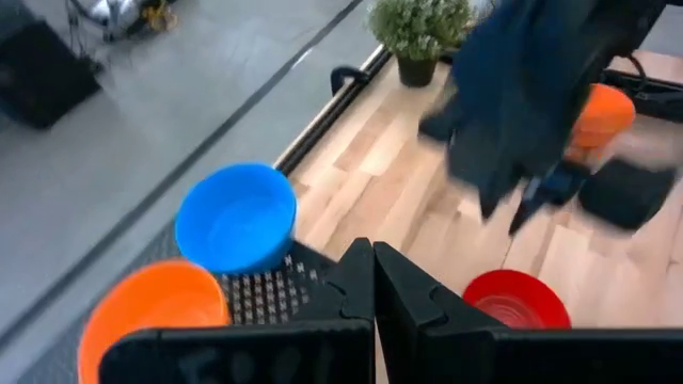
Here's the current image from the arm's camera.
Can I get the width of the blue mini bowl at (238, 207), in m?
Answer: 0.119 m.
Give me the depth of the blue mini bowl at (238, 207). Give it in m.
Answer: 0.383 m.
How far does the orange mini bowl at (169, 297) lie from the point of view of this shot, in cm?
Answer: 31.7 cm.
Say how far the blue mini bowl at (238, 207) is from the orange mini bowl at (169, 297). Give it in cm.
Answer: 11.3 cm.
